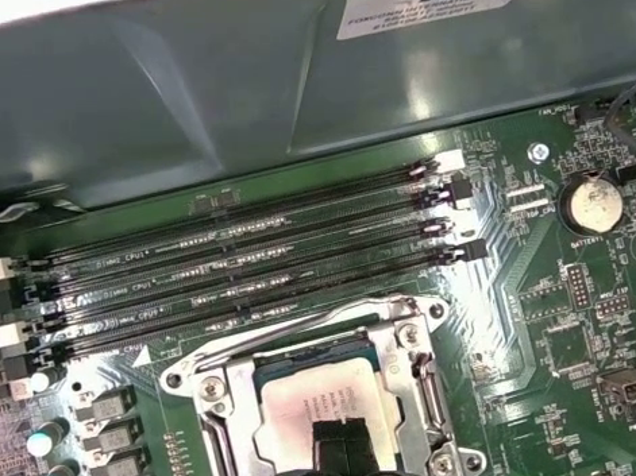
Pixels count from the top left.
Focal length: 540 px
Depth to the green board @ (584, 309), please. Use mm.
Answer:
The camera is 198 mm from the green board @ (584, 309).
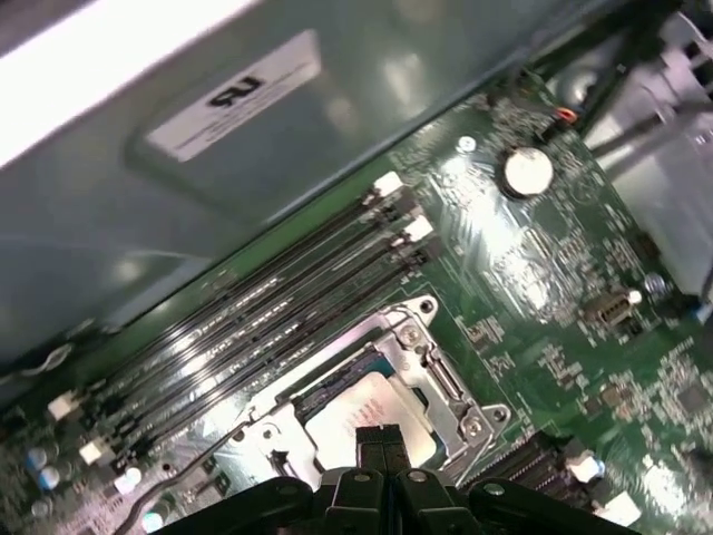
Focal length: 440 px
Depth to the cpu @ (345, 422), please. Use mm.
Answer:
The camera is 175 mm from the cpu @ (345, 422).
